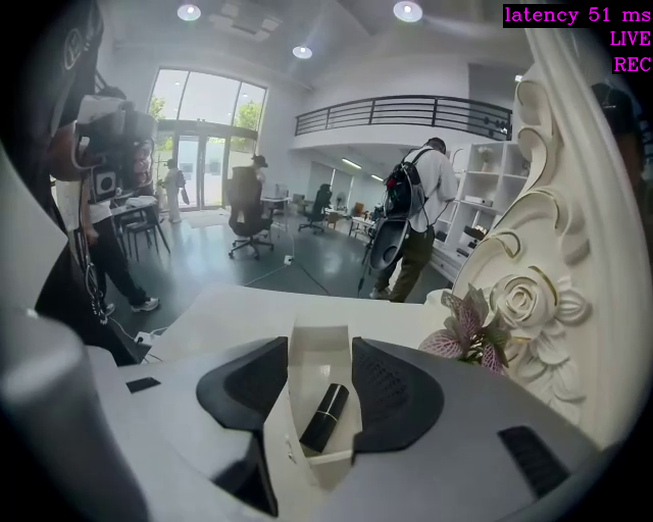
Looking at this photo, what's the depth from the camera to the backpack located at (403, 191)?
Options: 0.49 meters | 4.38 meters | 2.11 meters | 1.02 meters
1.02 meters

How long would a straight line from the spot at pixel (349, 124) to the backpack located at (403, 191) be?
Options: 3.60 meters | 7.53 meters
3.60 meters

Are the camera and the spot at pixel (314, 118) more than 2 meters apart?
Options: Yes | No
Yes

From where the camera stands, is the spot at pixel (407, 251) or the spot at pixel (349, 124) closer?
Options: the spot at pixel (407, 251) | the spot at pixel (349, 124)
the spot at pixel (407, 251)

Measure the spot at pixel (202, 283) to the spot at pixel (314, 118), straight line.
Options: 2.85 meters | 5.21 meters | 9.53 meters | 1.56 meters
5.21 meters

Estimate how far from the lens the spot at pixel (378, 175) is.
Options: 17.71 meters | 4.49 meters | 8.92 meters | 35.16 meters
4.49 meters

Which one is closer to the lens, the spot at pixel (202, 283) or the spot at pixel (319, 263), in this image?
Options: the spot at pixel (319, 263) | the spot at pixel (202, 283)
the spot at pixel (202, 283)

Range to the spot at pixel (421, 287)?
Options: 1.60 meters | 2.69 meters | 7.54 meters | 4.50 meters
1.60 meters

